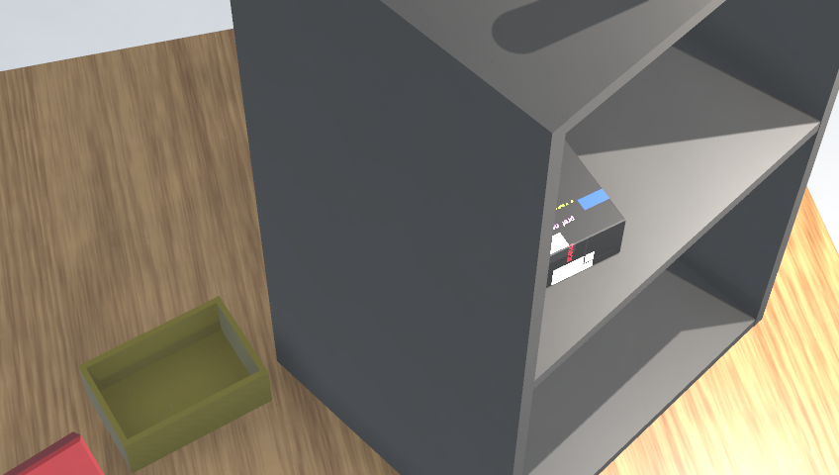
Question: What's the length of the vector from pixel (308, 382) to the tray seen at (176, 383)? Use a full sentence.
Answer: The direct distance between pixel (308, 382) and the tray seen at (176, 383) works out to 101 millimeters.

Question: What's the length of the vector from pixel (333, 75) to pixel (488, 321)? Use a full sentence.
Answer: The direct distance between pixel (333, 75) and pixel (488, 321) works out to 166 millimeters.

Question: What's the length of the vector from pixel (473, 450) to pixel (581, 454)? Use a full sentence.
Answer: The direct distance between pixel (473, 450) and pixel (581, 454) works out to 163 millimeters.

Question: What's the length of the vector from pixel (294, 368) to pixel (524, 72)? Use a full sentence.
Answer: The direct distance between pixel (294, 368) and pixel (524, 72) works out to 527 millimeters.

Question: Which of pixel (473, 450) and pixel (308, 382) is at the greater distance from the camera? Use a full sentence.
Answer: In this photo, of pixel (473, 450) and pixel (308, 382), the more distant one is pixel (308, 382).

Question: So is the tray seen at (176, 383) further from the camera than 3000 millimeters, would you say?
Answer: no

